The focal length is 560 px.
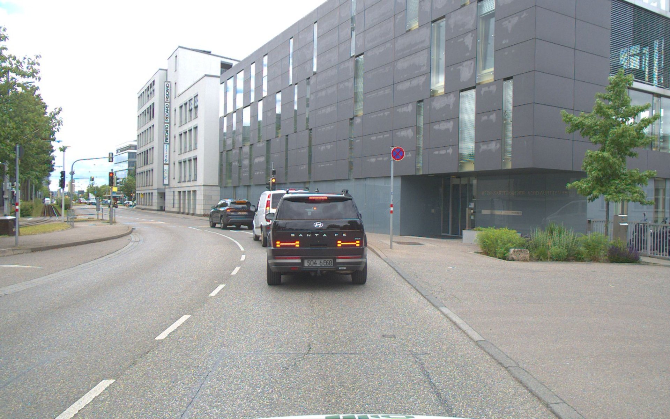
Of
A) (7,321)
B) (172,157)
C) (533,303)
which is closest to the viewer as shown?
(7,321)

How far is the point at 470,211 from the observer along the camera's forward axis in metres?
25.6

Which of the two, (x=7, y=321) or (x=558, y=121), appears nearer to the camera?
(x=7, y=321)

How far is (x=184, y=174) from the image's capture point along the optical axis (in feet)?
231

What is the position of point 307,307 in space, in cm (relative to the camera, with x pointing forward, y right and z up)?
(833, -49, -143)

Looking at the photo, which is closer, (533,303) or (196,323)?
(196,323)

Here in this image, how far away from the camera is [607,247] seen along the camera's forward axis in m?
16.2

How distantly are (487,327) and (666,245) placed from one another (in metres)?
13.7

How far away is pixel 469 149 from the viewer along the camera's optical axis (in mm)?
22771

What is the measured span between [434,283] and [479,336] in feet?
13.3

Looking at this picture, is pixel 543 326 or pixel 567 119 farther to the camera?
pixel 567 119

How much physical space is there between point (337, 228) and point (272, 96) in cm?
3420

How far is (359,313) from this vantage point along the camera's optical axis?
792 centimetres

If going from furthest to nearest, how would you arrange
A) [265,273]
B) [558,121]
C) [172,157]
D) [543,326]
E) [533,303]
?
[172,157], [558,121], [265,273], [533,303], [543,326]

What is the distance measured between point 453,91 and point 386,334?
1851 centimetres

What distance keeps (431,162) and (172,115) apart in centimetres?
5882

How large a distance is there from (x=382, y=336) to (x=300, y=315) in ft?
4.79

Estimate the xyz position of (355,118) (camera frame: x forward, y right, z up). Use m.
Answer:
(30.96, 0.81, 4.57)

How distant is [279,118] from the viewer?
41763 millimetres

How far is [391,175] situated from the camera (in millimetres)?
27601

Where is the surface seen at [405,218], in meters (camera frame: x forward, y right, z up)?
(27.27, 3.13, -0.57)

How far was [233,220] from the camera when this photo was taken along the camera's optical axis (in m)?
31.3

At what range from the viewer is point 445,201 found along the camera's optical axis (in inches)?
1118
